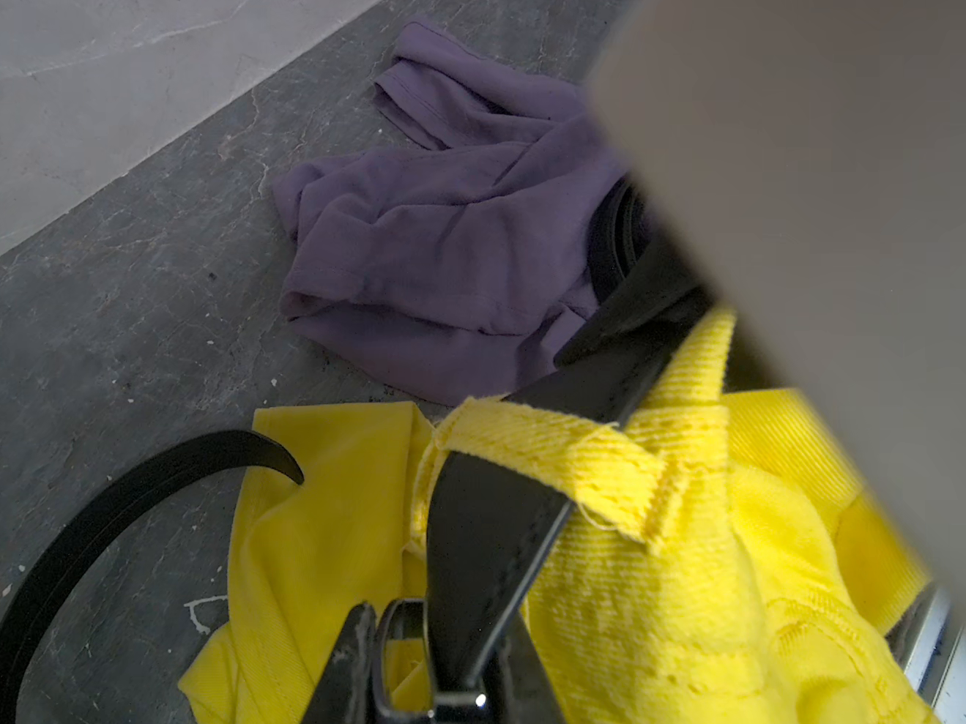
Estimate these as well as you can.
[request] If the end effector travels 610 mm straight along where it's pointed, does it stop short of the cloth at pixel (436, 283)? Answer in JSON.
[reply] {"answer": false}
